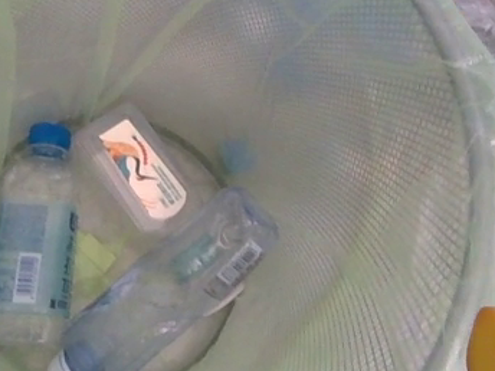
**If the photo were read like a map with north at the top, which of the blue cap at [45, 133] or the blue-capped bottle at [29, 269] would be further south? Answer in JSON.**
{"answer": "the blue-capped bottle"}

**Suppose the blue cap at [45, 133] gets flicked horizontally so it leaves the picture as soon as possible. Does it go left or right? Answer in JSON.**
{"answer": "left"}

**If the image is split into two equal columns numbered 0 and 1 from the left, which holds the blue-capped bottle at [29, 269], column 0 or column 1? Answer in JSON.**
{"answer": "column 0"}

